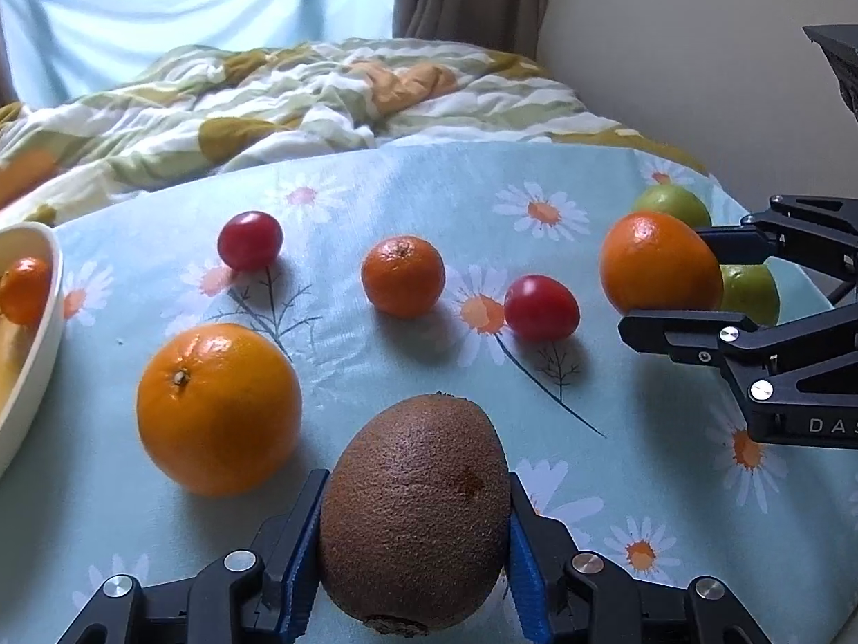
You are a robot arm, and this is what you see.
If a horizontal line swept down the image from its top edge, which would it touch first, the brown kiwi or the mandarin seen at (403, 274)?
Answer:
The mandarin.
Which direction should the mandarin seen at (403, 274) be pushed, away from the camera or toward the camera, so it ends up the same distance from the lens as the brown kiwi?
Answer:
Toward the camera.
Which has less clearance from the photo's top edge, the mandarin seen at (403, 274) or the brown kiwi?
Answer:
The mandarin.
